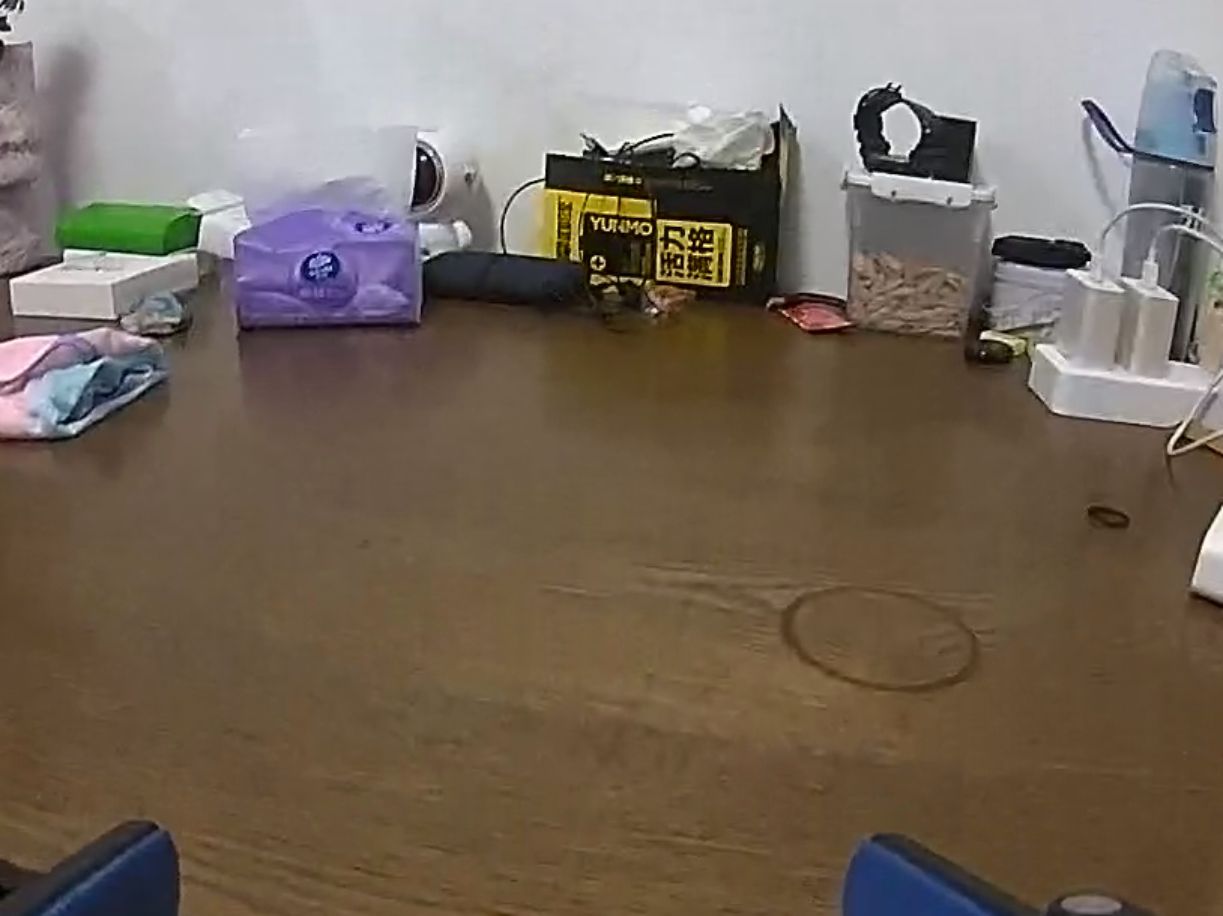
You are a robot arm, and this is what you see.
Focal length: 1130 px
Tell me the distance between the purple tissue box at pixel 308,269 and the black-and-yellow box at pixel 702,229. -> Estimated: 311 mm.
